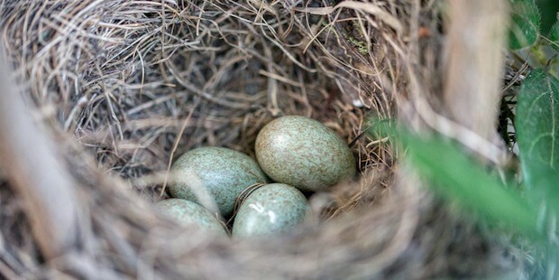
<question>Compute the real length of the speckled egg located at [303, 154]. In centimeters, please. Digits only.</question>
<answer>3.1</answer>
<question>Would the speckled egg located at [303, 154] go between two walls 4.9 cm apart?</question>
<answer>Yep.</answer>
